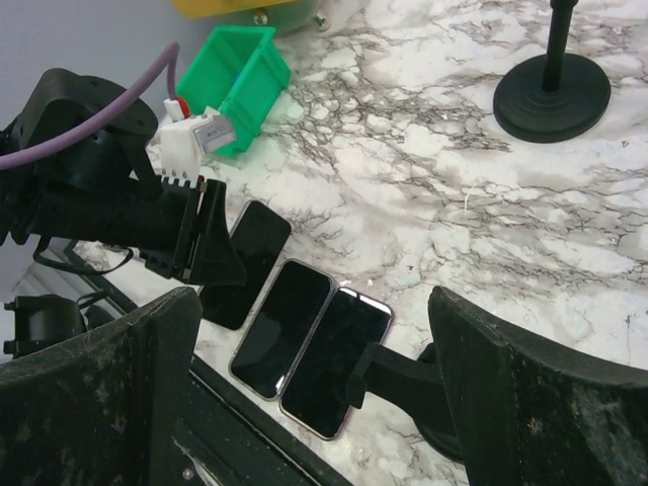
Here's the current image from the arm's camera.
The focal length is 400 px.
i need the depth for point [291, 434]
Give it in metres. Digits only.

0.404

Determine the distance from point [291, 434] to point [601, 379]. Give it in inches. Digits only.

15.4

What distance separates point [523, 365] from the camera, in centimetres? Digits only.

7.7

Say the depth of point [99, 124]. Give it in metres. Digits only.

0.245

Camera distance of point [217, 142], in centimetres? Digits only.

36.3

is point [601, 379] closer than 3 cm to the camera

no

